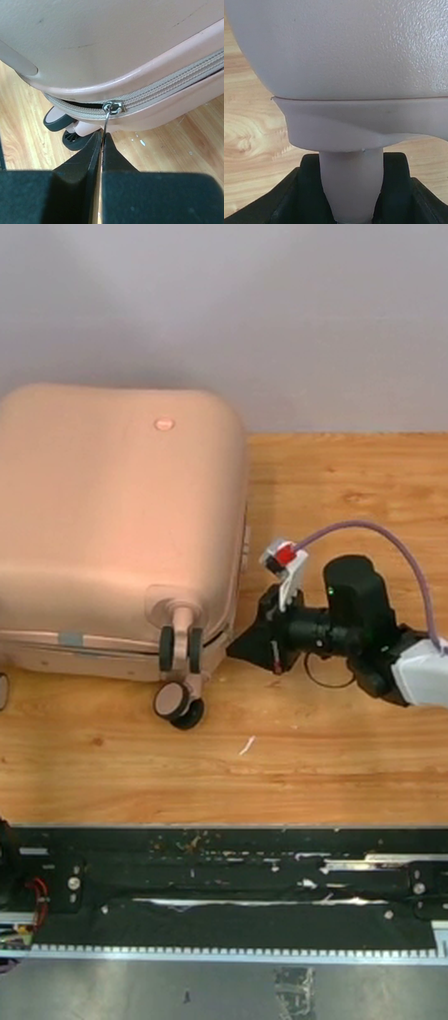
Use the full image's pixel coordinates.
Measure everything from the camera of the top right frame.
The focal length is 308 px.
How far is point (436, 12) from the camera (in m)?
0.070
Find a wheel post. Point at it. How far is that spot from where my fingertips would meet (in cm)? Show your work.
Where the fingertips would meet: at (361, 178), depth ~ 14.9 cm
Wheel post: at (351, 179), depth ~ 10.5 cm
Forward = object depth - fingertip depth = 10.5 - 14.9 = -4.4 cm
Right of the fingertips ~ -0.3 cm
Down from the fingertips ~ -0.5 cm
Straight-line distance = sqrt(forward**2 + right**2 + down**2) = sqrt((-4.4)**2 + (-0.3)**2 + (-0.5)**2) = 4.4 cm
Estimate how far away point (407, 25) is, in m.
0.072
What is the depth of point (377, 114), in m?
0.082
